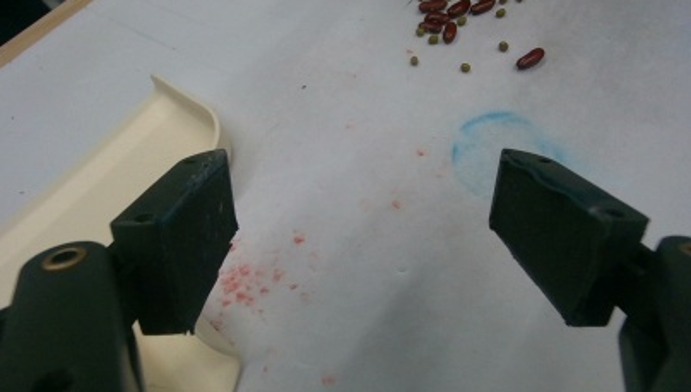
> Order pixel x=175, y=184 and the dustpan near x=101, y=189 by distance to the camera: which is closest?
Pixel x=175, y=184.
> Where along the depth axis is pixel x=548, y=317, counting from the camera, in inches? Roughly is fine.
About 5 inches.
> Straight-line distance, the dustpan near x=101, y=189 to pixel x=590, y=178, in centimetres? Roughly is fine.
About 25 centimetres.
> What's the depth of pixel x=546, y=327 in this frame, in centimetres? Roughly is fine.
About 13 centimetres.
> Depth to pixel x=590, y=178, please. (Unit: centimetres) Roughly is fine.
About 15 centimetres.
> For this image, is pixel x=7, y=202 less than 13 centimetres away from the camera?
No.
